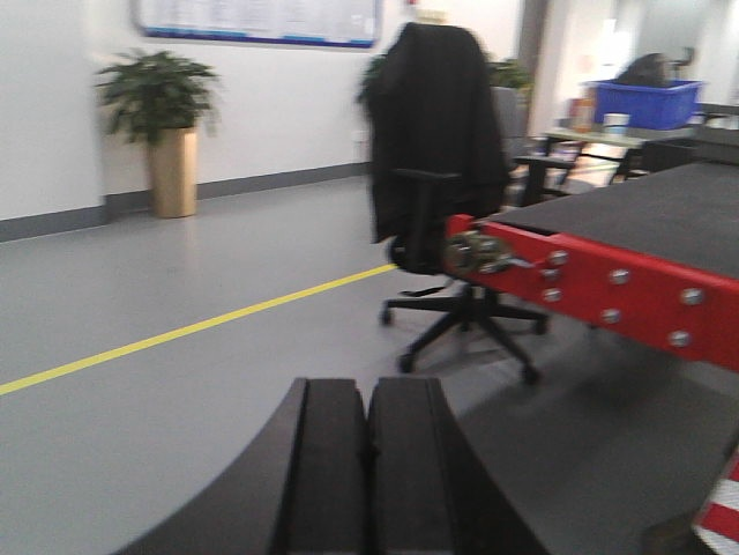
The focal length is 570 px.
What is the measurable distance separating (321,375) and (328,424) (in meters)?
1.867

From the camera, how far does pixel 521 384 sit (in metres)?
1.833

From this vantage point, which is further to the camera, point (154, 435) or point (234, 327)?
point (234, 327)

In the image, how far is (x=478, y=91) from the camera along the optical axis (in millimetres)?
1714

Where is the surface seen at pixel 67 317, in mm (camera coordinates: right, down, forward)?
(-1122, 249, 2187)

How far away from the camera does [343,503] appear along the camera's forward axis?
84 mm

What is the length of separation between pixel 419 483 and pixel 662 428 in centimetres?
184.1

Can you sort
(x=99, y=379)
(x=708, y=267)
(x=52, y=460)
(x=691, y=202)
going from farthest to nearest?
1. (x=99, y=379)
2. (x=52, y=460)
3. (x=691, y=202)
4. (x=708, y=267)

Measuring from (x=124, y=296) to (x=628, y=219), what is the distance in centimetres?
202.4

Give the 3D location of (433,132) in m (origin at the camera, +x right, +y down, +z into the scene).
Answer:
(0.217, -0.351, 1.659)

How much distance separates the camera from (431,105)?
5.411 ft

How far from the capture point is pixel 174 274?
8.525ft

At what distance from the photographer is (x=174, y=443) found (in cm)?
152.4

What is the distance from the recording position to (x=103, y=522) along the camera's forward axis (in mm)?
1272

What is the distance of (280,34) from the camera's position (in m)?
3.457

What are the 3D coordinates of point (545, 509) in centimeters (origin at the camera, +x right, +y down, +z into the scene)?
(43.8, 60.5, 134.7)

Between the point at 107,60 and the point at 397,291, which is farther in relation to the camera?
the point at 107,60

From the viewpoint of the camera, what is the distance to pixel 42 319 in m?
2.160

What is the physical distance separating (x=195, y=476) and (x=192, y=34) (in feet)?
9.011

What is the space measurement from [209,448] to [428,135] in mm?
1060

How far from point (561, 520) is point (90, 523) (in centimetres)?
106.6

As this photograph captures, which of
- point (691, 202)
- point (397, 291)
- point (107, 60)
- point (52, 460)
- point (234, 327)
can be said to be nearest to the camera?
point (691, 202)
